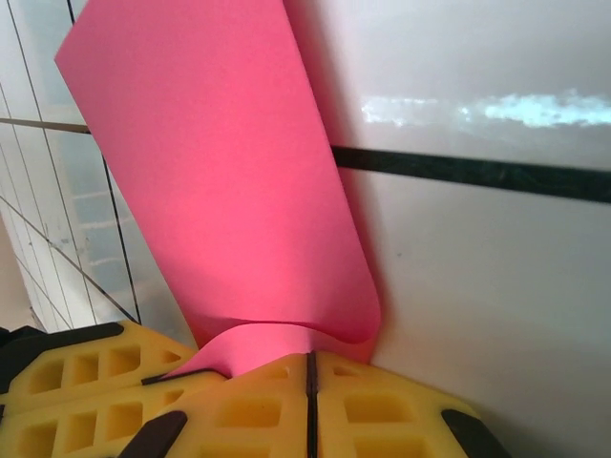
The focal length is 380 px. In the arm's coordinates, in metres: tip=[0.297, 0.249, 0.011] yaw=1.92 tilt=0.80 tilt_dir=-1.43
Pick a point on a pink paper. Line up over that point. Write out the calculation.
Pink paper: at (192, 91)
Going straight down, the gripper lands at: (319, 368)
Error right in the image ≈ -0.037 m
Error up in the image ≈ 0.067 m
Image right, in the arm's axes = (cos(yaw), sin(yaw)) = (cos(1.92), sin(1.92)) = (-0.342, 0.940)
Image up, in the arm's axes = (-sin(yaw), cos(yaw)) = (-0.940, -0.342)
Move = error right · image right + error up · image up = -0.037 · (-0.342, 0.940) + 0.067 · (-0.940, -0.342) = (-0.050, -0.058) m
Goal = tip + move = (0.297, 0.249) + (-0.050, -0.058) = (0.247, 0.191) m
Distance to move = √((-0.050)² + (-0.058)²) = 0.077 m
Lined up to begin with (within 0.02 m)? 0.077 ≥ 0.02, so no
